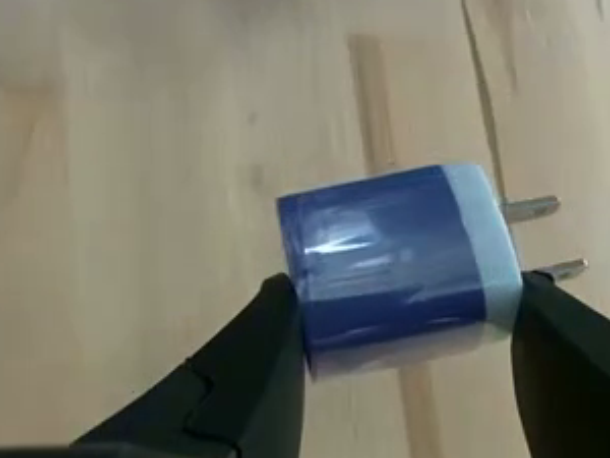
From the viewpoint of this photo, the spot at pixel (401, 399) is 19.7 cm away.
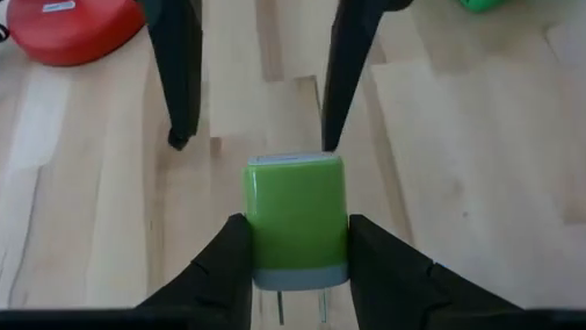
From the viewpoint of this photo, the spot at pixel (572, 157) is 25.3 cm away.
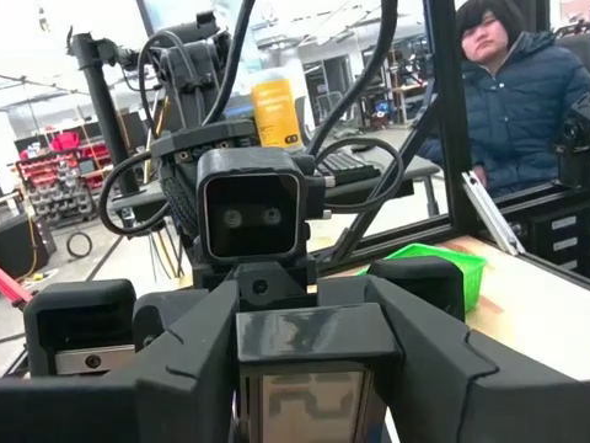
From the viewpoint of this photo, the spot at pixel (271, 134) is 102.0 cm away.
